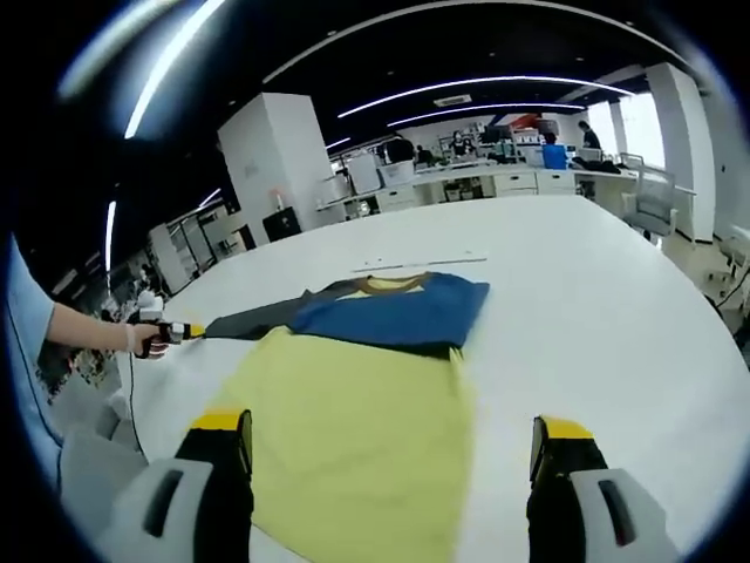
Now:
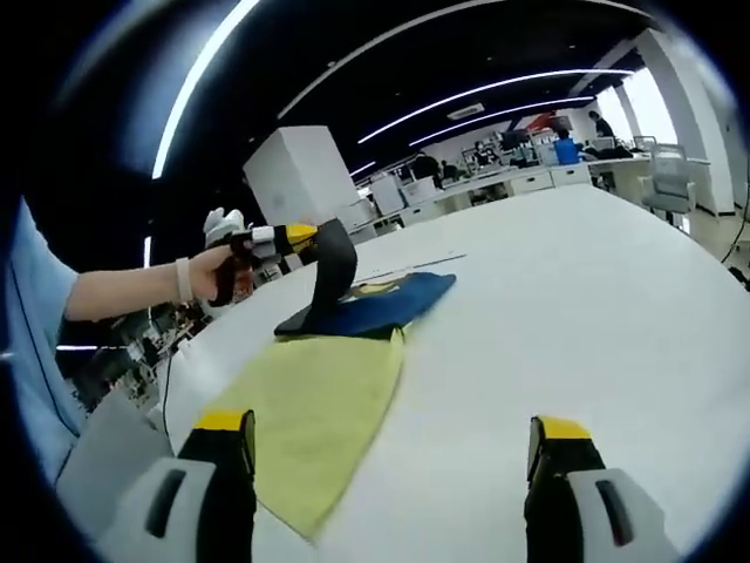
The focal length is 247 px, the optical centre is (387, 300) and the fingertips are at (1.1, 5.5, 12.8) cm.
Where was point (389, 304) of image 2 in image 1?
[414, 306]
